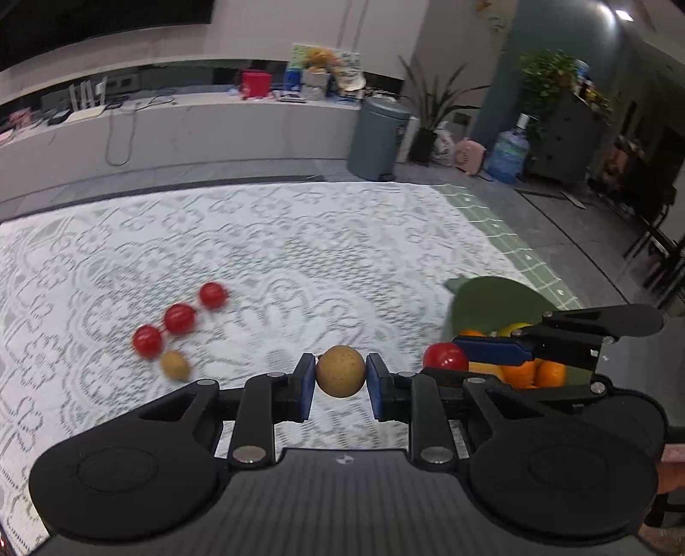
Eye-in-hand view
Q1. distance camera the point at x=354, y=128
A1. Around 1564mm.

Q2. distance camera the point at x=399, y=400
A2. Around 103mm.

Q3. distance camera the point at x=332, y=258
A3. Around 421mm.

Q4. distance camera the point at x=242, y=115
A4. Around 1285mm.

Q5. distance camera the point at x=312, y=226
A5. Around 465mm.

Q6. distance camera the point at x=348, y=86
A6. Around 1517mm.

